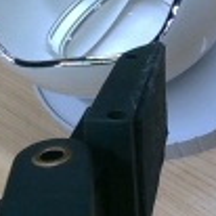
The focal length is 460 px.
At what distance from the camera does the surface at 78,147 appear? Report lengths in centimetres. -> The depth is 8 centimeters.
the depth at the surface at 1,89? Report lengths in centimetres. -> Roughly 31 centimeters.
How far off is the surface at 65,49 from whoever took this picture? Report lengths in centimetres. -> Roughly 26 centimeters from the viewpoint.
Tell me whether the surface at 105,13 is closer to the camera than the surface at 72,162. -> no
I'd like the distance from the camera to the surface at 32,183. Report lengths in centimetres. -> Its depth is about 7 centimeters.
